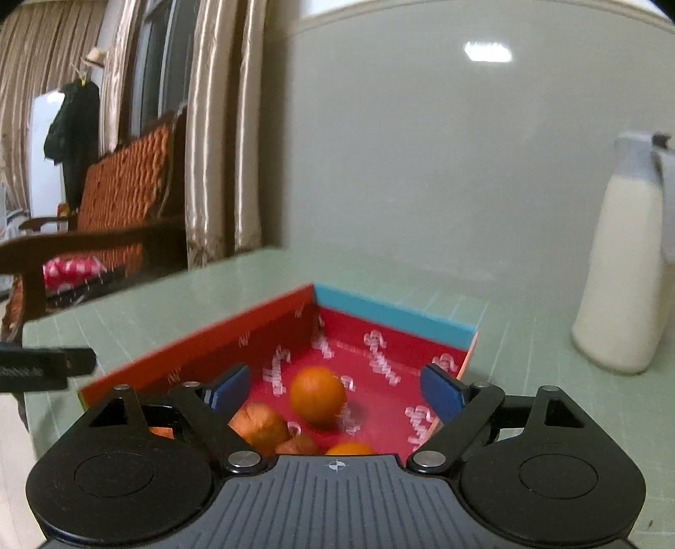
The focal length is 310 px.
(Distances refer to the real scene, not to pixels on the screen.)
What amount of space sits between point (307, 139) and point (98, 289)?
0.623 m

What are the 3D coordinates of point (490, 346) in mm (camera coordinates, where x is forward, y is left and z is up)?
(315, -171, -62)

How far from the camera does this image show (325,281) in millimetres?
487

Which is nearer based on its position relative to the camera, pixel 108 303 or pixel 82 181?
pixel 108 303

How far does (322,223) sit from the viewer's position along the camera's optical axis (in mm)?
635

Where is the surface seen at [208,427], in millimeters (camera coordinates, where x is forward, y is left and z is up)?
(69, 32, -34)

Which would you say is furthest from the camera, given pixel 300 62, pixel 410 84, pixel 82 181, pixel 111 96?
pixel 82 181

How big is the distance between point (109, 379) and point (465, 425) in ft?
0.621

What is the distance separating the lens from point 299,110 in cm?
59.5

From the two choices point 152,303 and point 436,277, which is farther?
point 436,277

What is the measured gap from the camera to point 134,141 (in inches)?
36.13

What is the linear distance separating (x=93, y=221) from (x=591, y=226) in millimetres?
1806

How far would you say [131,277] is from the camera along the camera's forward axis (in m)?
0.703

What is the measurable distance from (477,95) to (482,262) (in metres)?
0.267

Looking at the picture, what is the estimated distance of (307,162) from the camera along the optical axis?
0.619 metres

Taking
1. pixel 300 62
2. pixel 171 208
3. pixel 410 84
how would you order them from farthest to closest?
1. pixel 171 208
2. pixel 300 62
3. pixel 410 84

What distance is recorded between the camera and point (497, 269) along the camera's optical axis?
444mm

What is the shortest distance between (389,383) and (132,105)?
6.808 feet

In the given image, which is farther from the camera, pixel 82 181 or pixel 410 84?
pixel 82 181

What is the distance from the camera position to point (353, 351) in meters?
0.295

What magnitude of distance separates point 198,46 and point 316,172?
460 mm

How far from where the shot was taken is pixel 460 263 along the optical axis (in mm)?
478

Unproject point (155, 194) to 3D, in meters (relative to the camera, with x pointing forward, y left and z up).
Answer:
(0.713, 0.478, 0.254)
